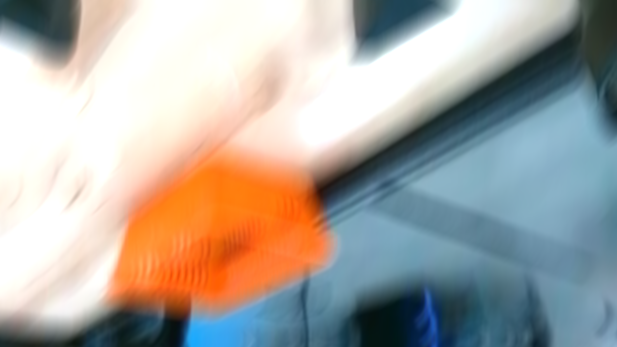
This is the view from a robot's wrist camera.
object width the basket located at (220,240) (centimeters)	17
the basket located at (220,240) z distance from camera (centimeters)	49
